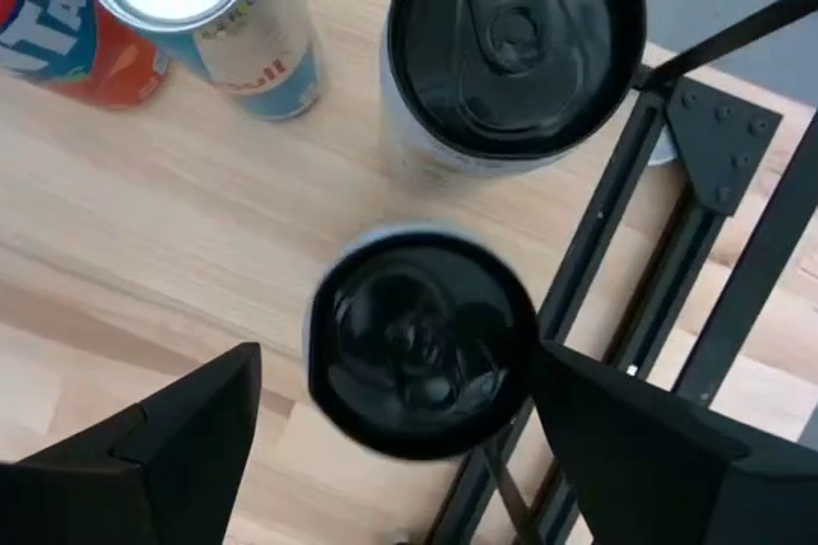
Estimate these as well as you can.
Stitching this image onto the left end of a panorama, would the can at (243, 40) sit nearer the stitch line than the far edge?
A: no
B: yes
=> A
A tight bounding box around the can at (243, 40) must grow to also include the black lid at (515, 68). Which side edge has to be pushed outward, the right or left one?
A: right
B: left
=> A
